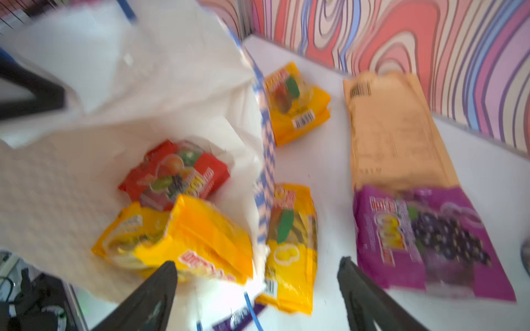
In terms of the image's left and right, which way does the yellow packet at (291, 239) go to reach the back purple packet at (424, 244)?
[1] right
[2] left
1
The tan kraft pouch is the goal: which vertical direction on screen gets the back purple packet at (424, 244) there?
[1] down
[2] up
2
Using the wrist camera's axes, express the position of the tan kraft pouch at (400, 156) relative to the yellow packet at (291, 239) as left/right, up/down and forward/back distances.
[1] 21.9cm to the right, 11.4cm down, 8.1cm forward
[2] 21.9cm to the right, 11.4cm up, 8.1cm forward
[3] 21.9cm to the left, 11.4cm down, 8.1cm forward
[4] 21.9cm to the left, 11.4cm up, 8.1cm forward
2
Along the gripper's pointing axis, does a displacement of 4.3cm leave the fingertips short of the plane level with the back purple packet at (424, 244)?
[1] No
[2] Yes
2
